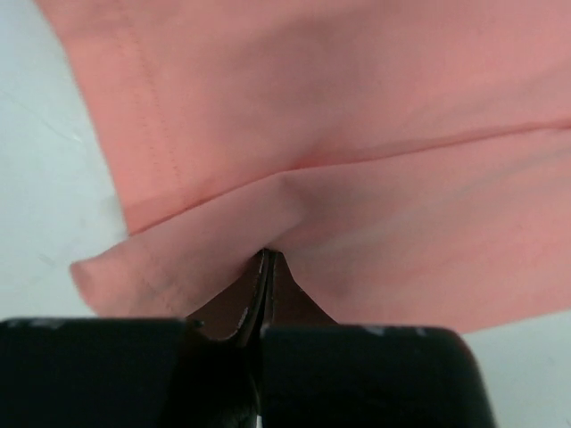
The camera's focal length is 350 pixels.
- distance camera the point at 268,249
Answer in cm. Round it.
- 15 cm.
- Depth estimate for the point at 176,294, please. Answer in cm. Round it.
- 15 cm.
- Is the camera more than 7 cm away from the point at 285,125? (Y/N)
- Y.
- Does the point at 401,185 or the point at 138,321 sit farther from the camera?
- The point at 401,185.
